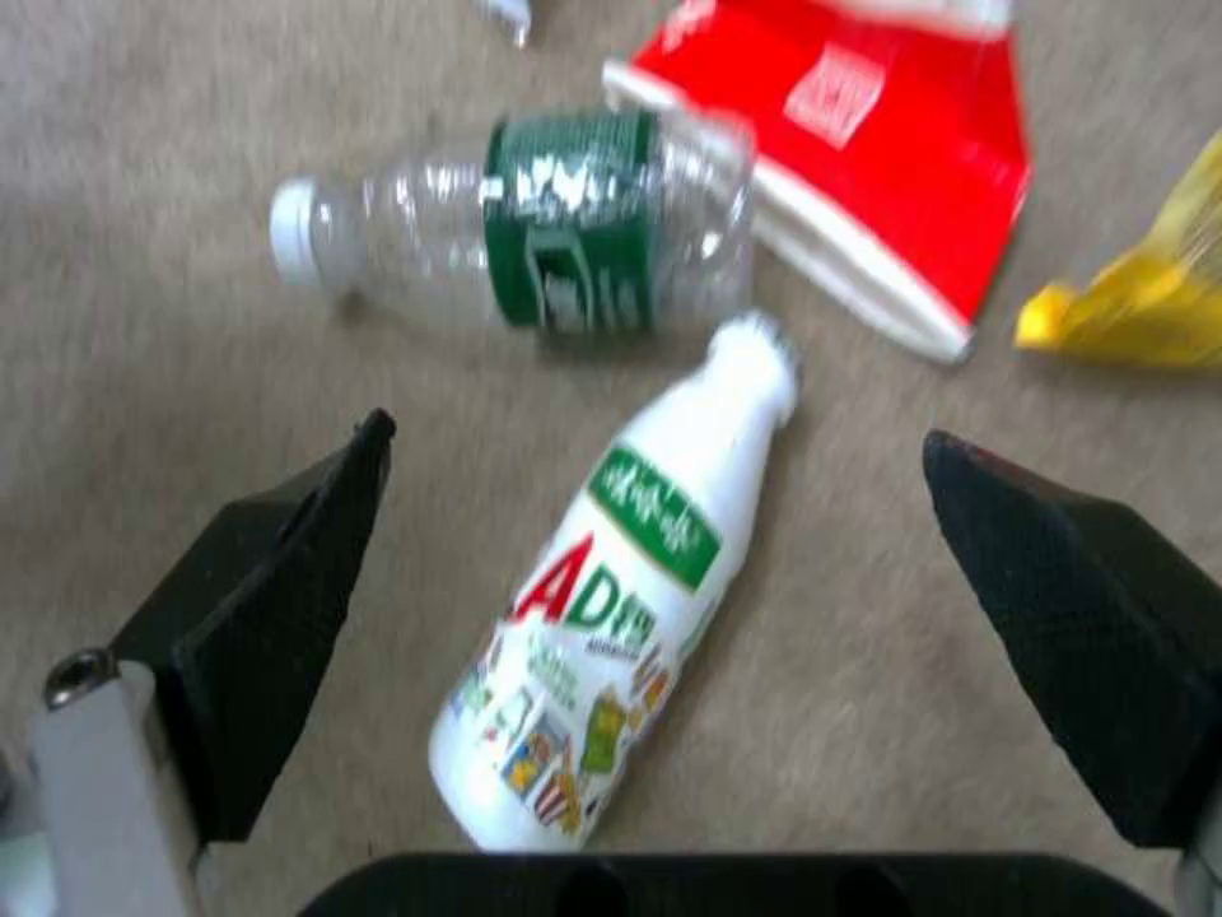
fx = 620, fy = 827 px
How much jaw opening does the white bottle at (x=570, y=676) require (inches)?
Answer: 1.9 inches
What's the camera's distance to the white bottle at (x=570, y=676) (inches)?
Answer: 6.7 inches
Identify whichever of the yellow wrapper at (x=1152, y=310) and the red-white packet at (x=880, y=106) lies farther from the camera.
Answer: The red-white packet
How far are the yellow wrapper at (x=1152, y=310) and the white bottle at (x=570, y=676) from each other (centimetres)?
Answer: 17.5 centimetres
